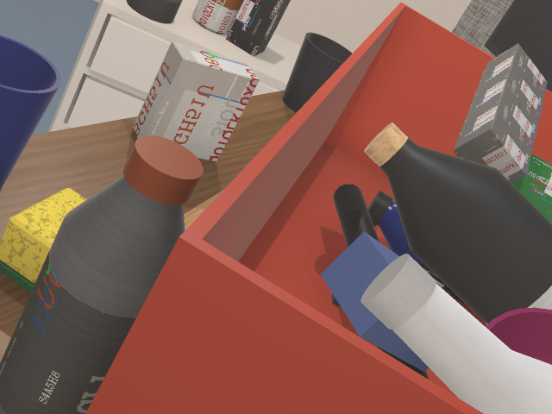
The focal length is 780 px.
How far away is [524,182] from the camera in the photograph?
0.662 meters

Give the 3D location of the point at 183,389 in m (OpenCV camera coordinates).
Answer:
(-0.032, 0.063, 0.270)

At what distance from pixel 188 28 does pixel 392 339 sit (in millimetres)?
1305

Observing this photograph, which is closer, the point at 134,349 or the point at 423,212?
the point at 134,349

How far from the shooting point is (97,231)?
1.036 ft

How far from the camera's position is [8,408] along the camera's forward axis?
356 mm

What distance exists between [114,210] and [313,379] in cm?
11.3

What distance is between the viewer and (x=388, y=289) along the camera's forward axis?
1.091 ft

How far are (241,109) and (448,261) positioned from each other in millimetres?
225

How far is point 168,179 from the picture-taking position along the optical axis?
307mm

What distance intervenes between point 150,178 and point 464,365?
154 millimetres

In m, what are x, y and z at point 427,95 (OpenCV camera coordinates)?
(0.156, -0.115, 0.807)

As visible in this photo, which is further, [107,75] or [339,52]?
[107,75]

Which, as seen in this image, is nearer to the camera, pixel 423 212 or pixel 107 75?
pixel 423 212

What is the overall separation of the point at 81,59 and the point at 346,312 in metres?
1.278

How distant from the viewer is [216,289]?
25.2cm

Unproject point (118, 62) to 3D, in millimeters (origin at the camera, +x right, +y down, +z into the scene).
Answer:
(-319, -293, 1586)

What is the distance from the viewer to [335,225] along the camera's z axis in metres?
0.700

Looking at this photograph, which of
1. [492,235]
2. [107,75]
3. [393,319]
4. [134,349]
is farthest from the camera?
[107,75]

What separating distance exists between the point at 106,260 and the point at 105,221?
0.016m

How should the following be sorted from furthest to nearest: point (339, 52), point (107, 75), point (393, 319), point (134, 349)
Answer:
point (107, 75) → point (339, 52) → point (393, 319) → point (134, 349)

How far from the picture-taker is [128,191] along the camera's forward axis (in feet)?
1.036

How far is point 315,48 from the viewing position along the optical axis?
854 millimetres
